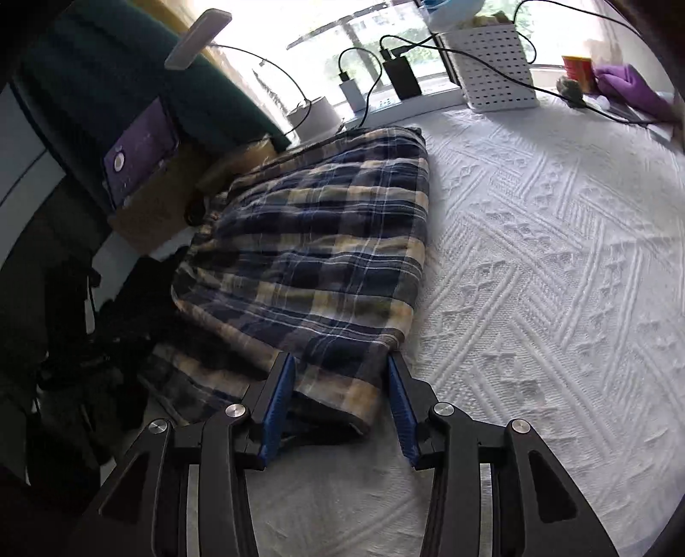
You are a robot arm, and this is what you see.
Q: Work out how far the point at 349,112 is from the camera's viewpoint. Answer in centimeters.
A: about 36.4 centimeters
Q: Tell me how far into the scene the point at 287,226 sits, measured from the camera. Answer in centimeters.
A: about 19.2 centimeters
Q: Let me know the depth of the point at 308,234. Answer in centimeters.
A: about 18.3 centimeters
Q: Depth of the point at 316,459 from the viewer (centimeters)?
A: about 11.5 centimeters
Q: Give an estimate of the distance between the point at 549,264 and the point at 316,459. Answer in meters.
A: about 0.162 meters
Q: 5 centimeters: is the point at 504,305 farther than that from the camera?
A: yes
